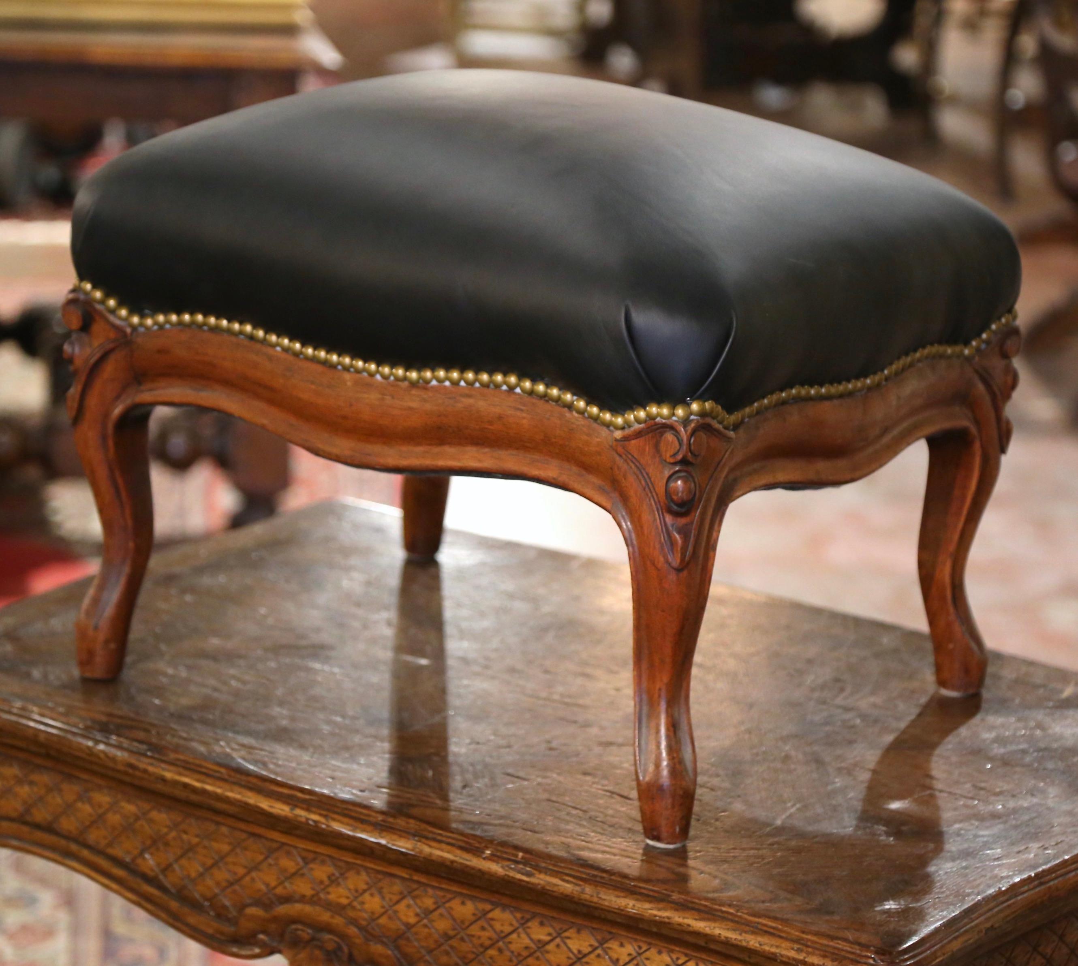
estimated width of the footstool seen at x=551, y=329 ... 51.0 cm
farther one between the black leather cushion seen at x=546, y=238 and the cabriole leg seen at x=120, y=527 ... the cabriole leg
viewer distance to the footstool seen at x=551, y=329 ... 119.7 cm
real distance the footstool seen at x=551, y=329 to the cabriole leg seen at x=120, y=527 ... 36.7 cm
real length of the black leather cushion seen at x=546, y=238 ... 50.7 cm
